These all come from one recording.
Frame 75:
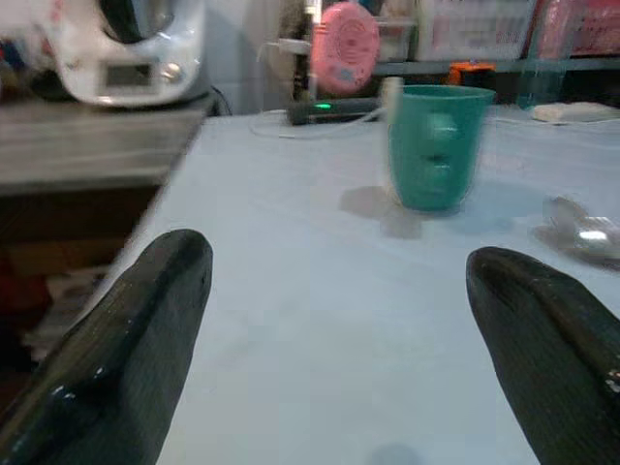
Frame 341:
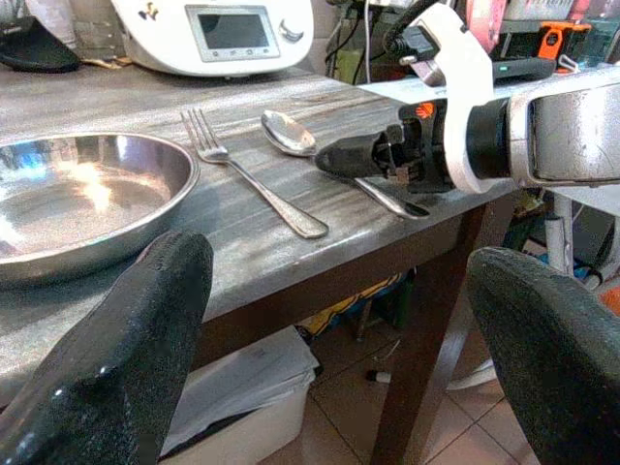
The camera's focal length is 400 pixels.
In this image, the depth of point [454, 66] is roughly 227 mm.
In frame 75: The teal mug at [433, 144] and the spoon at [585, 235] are 117 mm apart.
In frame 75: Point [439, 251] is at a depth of 283 mm.
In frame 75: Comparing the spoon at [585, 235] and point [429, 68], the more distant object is point [429, 68].
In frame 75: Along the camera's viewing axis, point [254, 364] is 191 mm out.
